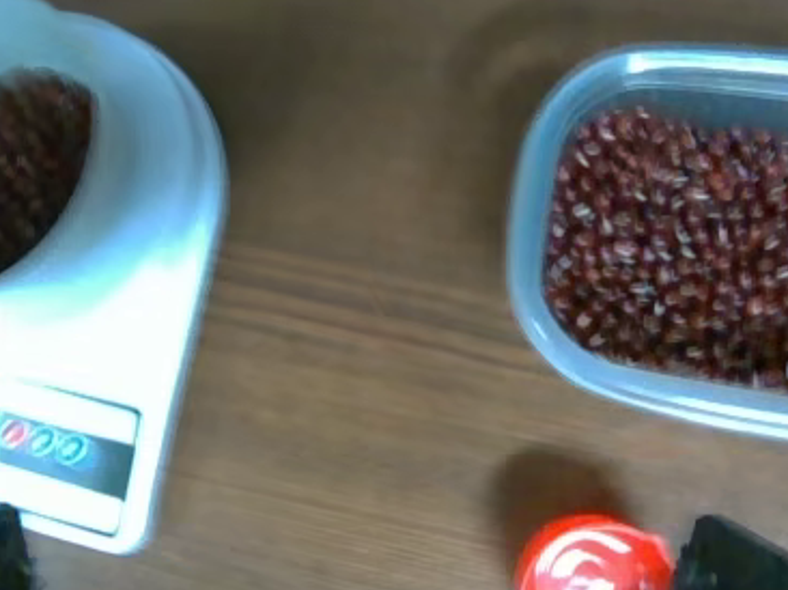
Along the gripper's pointing direction, the scale at <11, 397> lies ahead of the fingertips by 18 cm.
The side offset from the fingertips to the scale at <11, 397> works out to 15 cm left.
